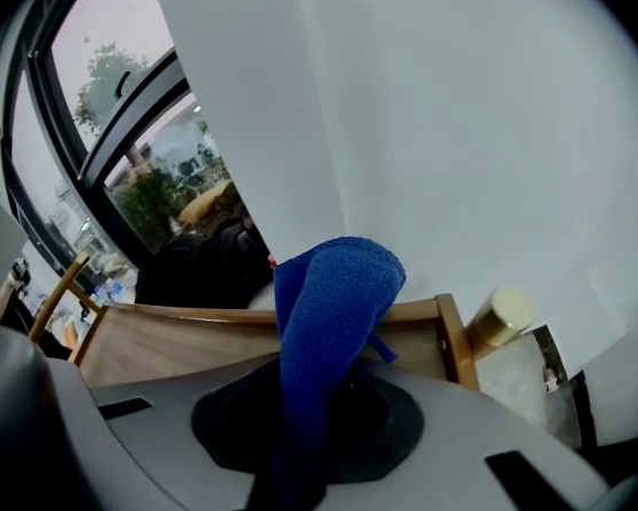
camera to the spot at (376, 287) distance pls ~7.1cm.
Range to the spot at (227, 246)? ~39.7cm.
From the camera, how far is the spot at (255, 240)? ~40.6cm.
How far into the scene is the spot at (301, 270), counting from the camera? ~9.8cm.
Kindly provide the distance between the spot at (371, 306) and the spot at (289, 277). ~5.1cm.
